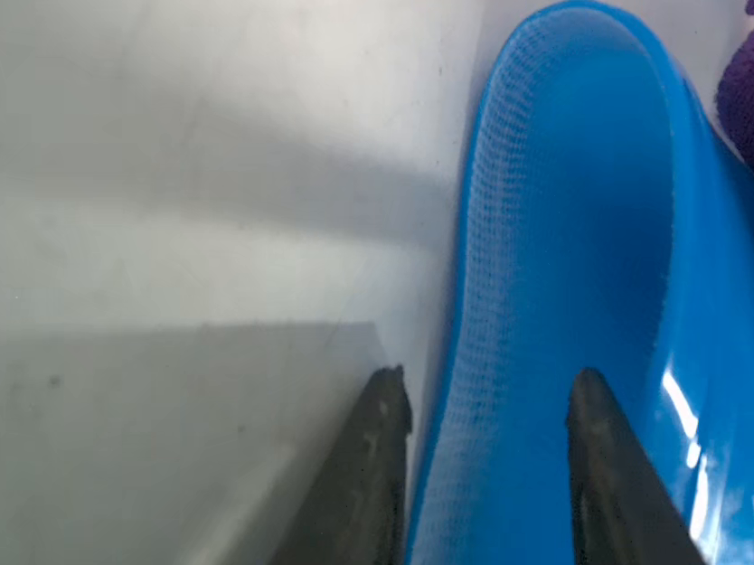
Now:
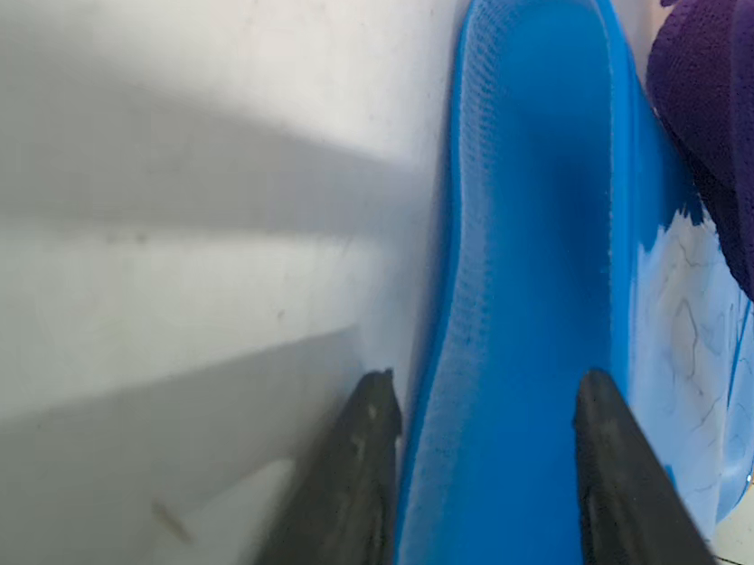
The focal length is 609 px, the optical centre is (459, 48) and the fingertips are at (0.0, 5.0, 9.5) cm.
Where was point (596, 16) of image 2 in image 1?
[648, 66]
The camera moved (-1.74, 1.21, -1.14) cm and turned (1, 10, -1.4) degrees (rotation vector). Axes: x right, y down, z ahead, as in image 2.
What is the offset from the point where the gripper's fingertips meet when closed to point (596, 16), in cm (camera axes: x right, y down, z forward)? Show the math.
Same point in image 1: (648, 66)
Lens distortion: small
Without the rotation = (648, 66) rotated by (-1, -10, 1.4) degrees = (536, 79)
Shift in y = 79 - 16 = 63 px
Pixels from centre = 79 - 48 = 31 px
Depth = (focal length * move down - pixels from centre * move ahead) / shift = (609 * 1.21 - 31 * (-1.14)) / 63 = (736.89 - (-35.34)) / 63 = 772.23 / 63 = 12.3 cm
Right of the camera = (x - centre x) * depth / focal length = (596 - 459) * 12.3 / 609 = 2.8 cm
Down from the camera = (y - centre y) * depth / focal length = (16 - 48) * 12.3 / 609 = -0.6 cm
From the fingertips = (right, down, depth) - fingertips = (2.8, -0.6, 12.3) - (0.0, 5.0, 9.5) = (2.8, -5.6, 2.8) cm
Between the fingers? no
